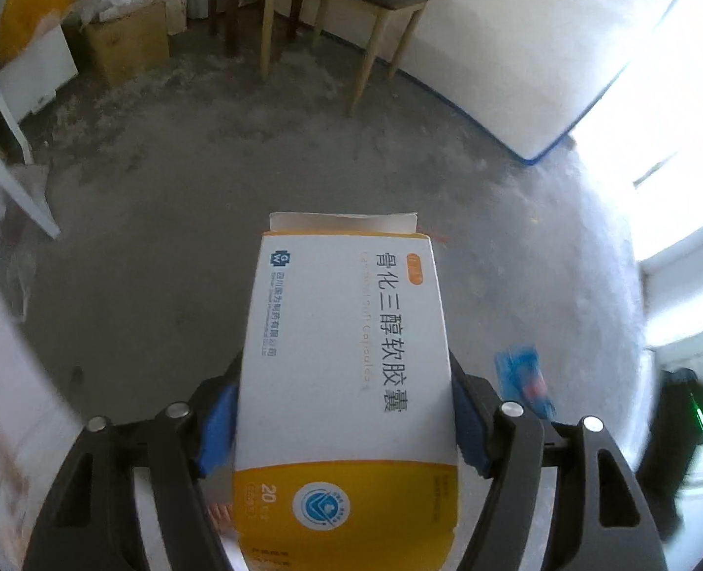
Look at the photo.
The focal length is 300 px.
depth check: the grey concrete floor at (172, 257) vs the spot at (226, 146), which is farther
The spot at (226, 146), I'd say.

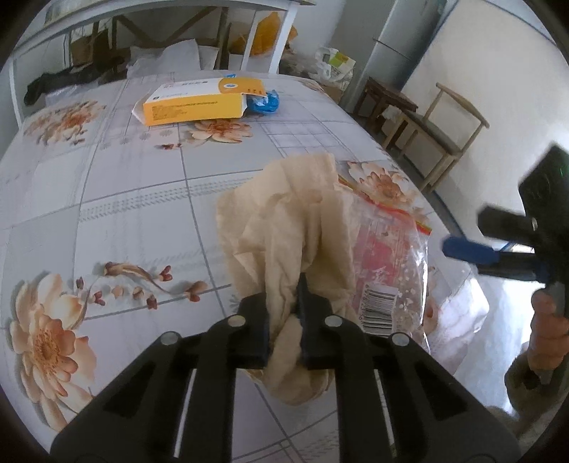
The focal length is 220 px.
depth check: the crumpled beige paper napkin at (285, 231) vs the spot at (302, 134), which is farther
The spot at (302, 134), I'd say.

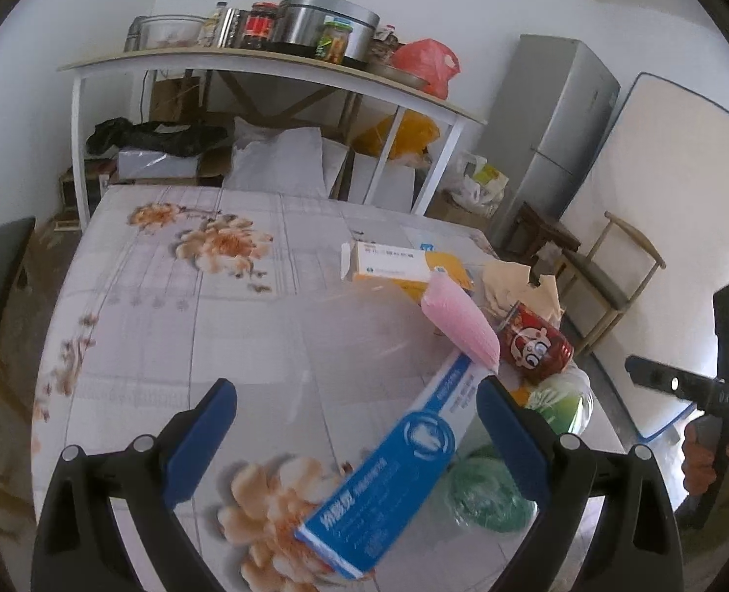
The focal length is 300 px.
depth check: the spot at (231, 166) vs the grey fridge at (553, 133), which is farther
The grey fridge at (553, 133), I'd say.

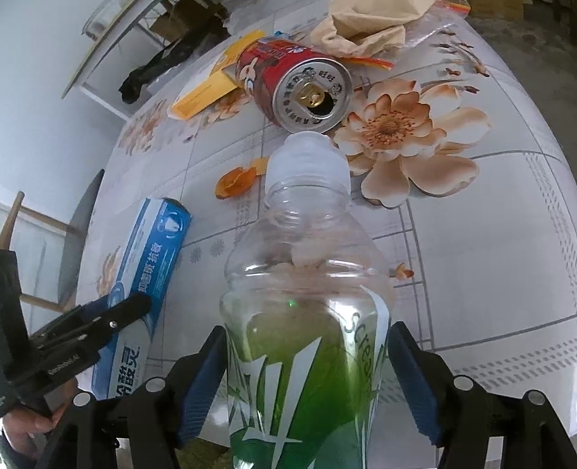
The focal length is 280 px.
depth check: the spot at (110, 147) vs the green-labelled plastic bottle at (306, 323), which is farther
The spot at (110, 147), I'd say.

